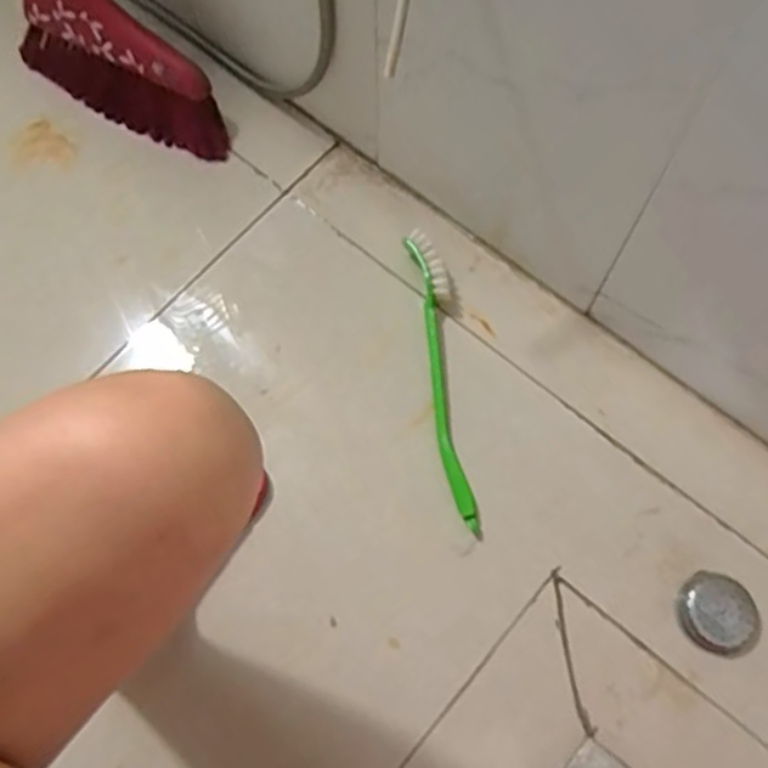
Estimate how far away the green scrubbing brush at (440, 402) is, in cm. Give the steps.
Edge pixels: (423, 236), (473, 534)
True size across the line of sight ≈ 32.2 cm
Size in pixels = sqrt((473 - 423)^2 + (534 - 236)^2) = 302 px
Focal length ≈ 780 px
Distance = focal length * true size / size in pixels = 780 * 32.2 / 302 = 83.2 cm
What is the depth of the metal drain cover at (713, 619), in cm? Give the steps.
Edge pixels: (718, 572), (718, 655)
True size across the line of sight ≈ 8.2 cm
Size in pixels = 655 - 572 = 83 px
Distance = focal length * true size / size in pixels = 780 * 8.2 / 83 = 77.1 cm
